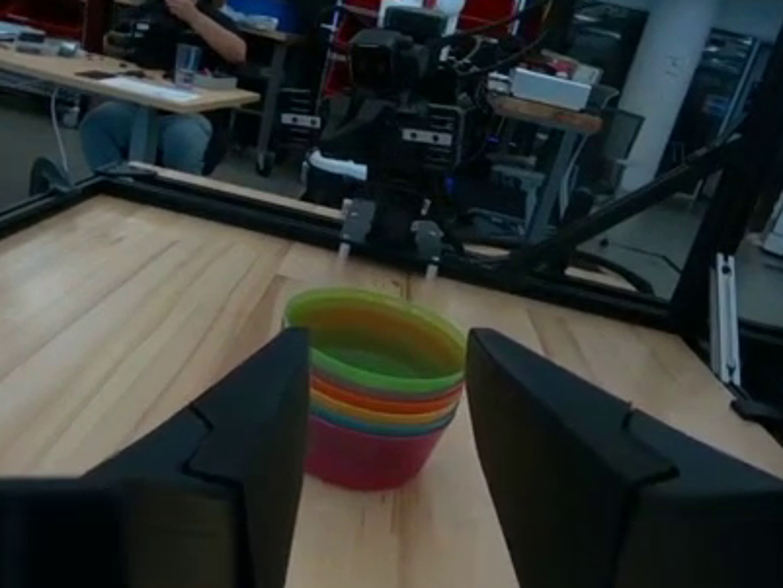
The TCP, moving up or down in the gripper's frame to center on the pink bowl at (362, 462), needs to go 18 centimeters down.
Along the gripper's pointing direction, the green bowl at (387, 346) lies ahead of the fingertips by 29 centimeters.
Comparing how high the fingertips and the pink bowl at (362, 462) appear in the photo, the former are higher.
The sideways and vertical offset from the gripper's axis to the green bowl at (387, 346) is 2 centimeters right and 15 centimeters down.
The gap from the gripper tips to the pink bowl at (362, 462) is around 27 centimeters.
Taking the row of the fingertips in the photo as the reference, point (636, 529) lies below it.
